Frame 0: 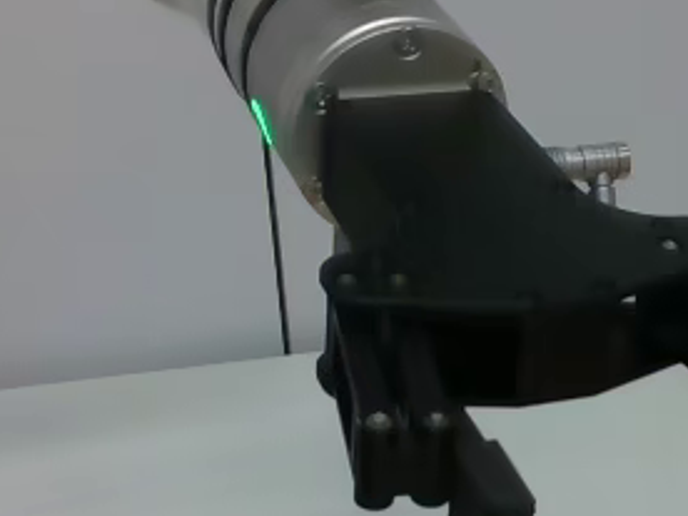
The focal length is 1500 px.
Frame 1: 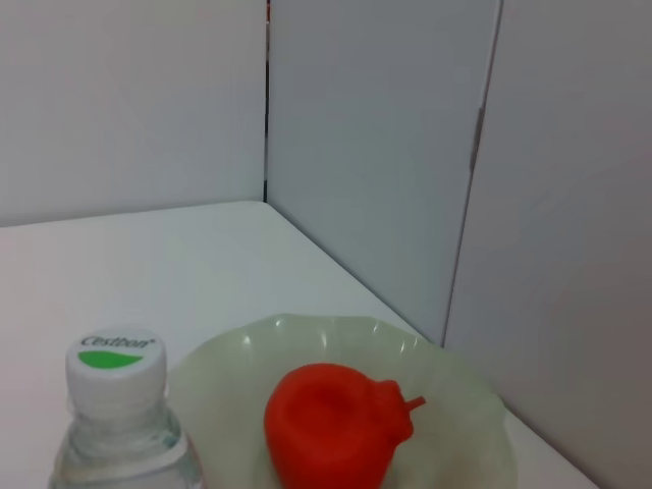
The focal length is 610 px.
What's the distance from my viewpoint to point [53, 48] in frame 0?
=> Point [53, 48] in frame 0 is at a depth of 0.833 m.
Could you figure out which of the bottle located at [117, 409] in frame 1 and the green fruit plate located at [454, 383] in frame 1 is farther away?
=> In terms of distance to the camera, between the bottle located at [117, 409] in frame 1 and the green fruit plate located at [454, 383] in frame 1 the larger belongs to the green fruit plate.
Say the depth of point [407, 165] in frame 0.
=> The depth of point [407, 165] in frame 0 is 0.359 m.
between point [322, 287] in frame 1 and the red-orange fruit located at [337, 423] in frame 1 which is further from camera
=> Of point [322, 287] in frame 1 and the red-orange fruit located at [337, 423] in frame 1, the camera is farther from point [322, 287] in frame 1.
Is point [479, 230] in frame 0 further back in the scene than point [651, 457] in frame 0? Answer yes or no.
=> No
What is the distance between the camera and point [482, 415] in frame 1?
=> Seen from the camera, point [482, 415] in frame 1 lies at a depth of 0.395 m.
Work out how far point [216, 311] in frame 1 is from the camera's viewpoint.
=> The depth at point [216, 311] in frame 1 is 0.577 m.
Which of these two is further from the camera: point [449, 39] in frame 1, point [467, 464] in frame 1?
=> Of the two, point [449, 39] in frame 1 and point [467, 464] in frame 1, the farther is point [449, 39] in frame 1.
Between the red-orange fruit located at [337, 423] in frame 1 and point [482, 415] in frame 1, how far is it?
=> A string stretched from point [482, 415] in frame 1 to the red-orange fruit located at [337, 423] in frame 1 would measure 0.095 m.
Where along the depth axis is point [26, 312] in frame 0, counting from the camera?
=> The range from the camera to point [26, 312] in frame 0 is 0.868 m.
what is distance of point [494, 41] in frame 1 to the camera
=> Looking through the camera, point [494, 41] in frame 1 is about 0.431 m away.
